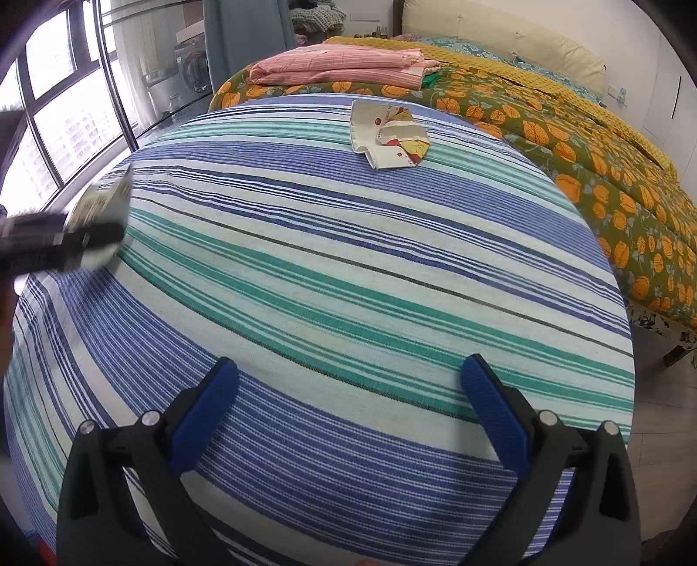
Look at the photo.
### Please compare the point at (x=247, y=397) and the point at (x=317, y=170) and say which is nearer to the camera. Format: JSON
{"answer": "point at (x=247, y=397)"}

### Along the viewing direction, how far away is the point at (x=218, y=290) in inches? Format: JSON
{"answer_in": 5.4}

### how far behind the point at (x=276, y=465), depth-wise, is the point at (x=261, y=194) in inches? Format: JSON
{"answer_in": 4.0}

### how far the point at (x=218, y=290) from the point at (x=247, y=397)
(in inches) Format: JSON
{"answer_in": 2.5}

